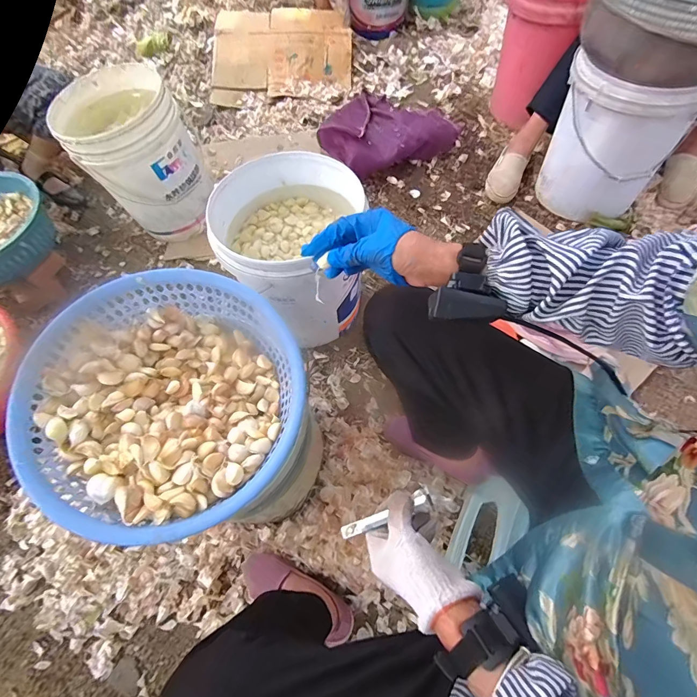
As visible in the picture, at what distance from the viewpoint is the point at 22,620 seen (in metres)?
0.741

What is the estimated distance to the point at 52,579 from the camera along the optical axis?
0.759 m

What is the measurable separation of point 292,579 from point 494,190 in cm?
114.8

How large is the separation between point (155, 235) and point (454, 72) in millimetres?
1333

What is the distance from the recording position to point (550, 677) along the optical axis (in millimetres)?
297

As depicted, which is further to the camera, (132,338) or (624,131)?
(624,131)

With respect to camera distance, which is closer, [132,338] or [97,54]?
[132,338]

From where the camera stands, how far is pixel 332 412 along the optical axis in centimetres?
86.7

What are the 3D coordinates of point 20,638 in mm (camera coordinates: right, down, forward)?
(-631, 558, 728)

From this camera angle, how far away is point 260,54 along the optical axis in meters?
1.541

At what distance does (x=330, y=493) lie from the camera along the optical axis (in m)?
0.739

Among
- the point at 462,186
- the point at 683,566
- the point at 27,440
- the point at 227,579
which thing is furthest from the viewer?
the point at 462,186

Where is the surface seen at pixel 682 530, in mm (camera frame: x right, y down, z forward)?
(184, 100, 208)

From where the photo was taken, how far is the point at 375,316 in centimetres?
52.7

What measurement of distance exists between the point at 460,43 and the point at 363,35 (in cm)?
43.2

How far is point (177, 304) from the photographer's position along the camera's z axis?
1.888ft

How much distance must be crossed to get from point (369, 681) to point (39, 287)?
1302 mm

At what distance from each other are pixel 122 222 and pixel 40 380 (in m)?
0.978

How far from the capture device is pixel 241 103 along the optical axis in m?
1.474

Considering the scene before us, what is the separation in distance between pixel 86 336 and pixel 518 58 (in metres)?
1.424

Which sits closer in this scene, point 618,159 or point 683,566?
point 683,566

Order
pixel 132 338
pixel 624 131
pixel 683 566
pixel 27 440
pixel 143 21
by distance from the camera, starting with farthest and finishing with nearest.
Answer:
1. pixel 143 21
2. pixel 624 131
3. pixel 132 338
4. pixel 27 440
5. pixel 683 566

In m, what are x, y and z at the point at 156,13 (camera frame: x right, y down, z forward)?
(-0.922, -1.608, 1.815)
